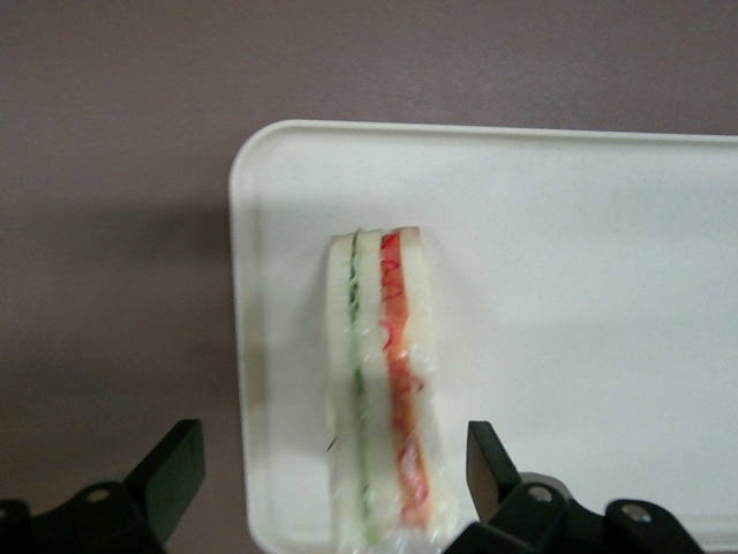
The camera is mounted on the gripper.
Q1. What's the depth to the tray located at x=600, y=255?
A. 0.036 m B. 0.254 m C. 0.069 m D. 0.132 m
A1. B. 0.254 m

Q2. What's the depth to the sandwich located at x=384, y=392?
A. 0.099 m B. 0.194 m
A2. B. 0.194 m

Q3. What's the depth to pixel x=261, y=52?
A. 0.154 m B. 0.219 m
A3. B. 0.219 m

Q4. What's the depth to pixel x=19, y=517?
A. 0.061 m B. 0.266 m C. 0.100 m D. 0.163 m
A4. C. 0.100 m

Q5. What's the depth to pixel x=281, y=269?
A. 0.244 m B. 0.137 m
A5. A. 0.244 m

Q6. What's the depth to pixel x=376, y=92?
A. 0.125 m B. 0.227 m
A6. B. 0.227 m

